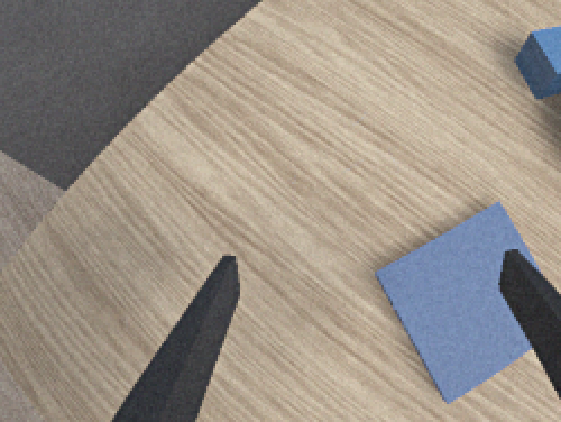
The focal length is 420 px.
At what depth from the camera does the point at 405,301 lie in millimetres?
175

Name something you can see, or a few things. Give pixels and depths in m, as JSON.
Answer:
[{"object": "tile", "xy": [458, 301], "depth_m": 0.172}]

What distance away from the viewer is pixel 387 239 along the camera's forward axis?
0.191 meters

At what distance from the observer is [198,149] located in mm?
215

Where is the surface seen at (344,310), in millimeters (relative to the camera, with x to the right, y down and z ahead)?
(28, 46, 185)

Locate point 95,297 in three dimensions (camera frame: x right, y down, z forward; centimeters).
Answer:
(-9.6, 4.7, 20.0)

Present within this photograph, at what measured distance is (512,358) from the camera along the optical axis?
0.162 m

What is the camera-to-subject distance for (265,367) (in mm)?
183

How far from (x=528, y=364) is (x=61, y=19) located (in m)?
0.607

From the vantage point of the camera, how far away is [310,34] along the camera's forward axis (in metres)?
0.226

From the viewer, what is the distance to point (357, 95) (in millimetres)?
212

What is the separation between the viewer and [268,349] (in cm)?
18.5
